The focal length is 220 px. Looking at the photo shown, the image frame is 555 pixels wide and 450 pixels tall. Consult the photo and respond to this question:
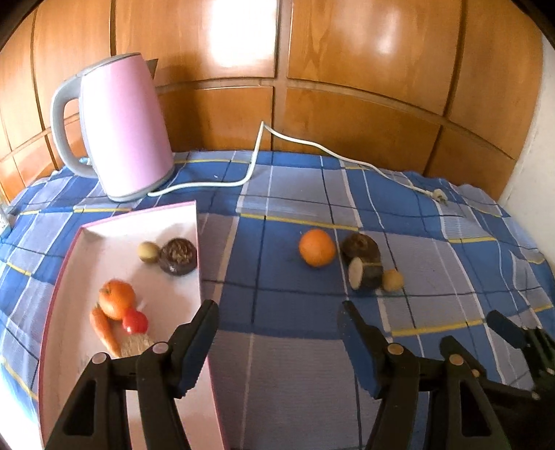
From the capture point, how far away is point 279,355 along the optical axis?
0.551 ft

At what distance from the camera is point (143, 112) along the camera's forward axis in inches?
10.49

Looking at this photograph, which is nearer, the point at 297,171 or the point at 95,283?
the point at 95,283

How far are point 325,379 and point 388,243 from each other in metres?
0.207

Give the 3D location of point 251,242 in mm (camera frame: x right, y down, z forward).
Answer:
(-31, 21, 267)

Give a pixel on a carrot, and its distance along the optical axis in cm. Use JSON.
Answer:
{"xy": [104, 331], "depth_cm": 14.5}

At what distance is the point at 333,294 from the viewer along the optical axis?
0.222 m

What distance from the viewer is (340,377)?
0.154 metres

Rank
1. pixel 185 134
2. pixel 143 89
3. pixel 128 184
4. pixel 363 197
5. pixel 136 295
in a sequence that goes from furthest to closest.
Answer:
pixel 185 134 → pixel 363 197 → pixel 128 184 → pixel 143 89 → pixel 136 295

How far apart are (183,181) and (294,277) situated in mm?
259

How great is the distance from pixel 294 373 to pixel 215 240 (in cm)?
17.3

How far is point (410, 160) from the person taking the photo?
46.5 cm

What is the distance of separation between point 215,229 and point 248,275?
0.269 feet

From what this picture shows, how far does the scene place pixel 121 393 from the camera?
0.049m

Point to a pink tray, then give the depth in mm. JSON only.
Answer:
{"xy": [97, 253], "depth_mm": 231}

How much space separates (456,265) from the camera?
0.264 metres

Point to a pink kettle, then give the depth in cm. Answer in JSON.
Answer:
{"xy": [122, 125], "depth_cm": 25.1}

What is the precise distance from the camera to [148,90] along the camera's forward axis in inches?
10.22

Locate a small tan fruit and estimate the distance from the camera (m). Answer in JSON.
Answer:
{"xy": [393, 281], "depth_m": 0.219}

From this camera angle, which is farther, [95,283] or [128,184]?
[128,184]

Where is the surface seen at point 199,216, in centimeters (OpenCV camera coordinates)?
(-10.5, -1.2, 29.2)

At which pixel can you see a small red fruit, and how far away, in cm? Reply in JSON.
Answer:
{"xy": [135, 321], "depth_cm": 15.3}

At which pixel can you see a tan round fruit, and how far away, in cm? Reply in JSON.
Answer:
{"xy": [148, 253], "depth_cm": 21.7}
